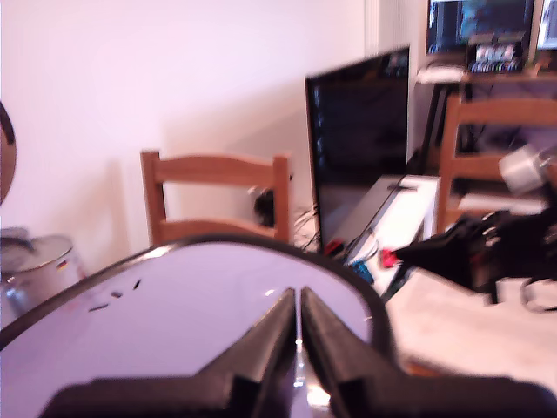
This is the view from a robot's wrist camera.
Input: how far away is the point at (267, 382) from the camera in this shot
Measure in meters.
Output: Roughly 0.081 meters from the viewpoint.
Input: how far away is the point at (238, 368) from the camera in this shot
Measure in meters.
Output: Roughly 0.082 meters from the viewpoint.
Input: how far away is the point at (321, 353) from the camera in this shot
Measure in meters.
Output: Roughly 0.090 meters from the viewpoint.
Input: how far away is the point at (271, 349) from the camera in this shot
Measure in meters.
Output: Roughly 0.090 meters from the viewpoint.
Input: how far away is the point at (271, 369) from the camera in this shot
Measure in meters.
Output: Roughly 0.084 meters from the viewpoint.
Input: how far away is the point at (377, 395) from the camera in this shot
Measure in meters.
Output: Roughly 0.054 meters from the viewpoint.
